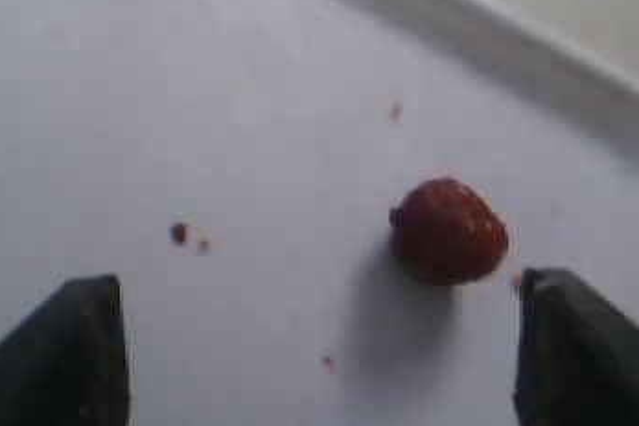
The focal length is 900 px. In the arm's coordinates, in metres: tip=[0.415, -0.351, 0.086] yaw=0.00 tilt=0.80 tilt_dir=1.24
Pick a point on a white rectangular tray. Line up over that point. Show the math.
White rectangular tray: at (2, 28)
Where the gripper would land: (177, 390)
Offset right in the picture ≈ -0.048 m
Offset up in the picture ≈ 0.086 m
Picture right, in the arm's axes = (cos(yaw), sin(yaw)) = (cos(0.00), sin(0.00)) = (1.000, 0.000)
Picture up, in the arm's axes = (-sin(yaw), cos(yaw)) = (0.000, 1.000)
Move = offset right × picture right + offset up × picture up = -0.048 × (1.000, 0.000) + 0.086 × (0.000, 1.000) = (-0.048, 0.086) m
Target = tip + move = (0.415, -0.351) + (-0.048, 0.086) = (0.367, -0.265) m
Length of the move = √((-0.048)² + 0.086²) = 0.098 m
Lined up before moving (within 0.02 m)? 0.098 ≥ 0.02, so no
